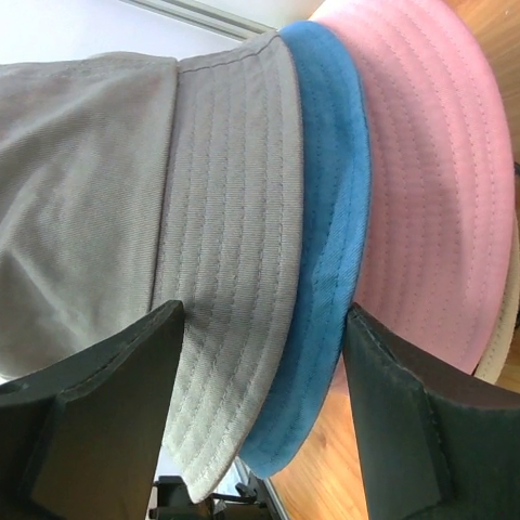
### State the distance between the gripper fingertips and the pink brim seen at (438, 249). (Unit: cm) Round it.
around 7 cm

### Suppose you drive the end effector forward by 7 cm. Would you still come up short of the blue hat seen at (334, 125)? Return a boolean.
false

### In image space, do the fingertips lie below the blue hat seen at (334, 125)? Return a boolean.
true

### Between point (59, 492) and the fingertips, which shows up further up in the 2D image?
the fingertips

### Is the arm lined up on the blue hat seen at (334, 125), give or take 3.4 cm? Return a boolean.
false

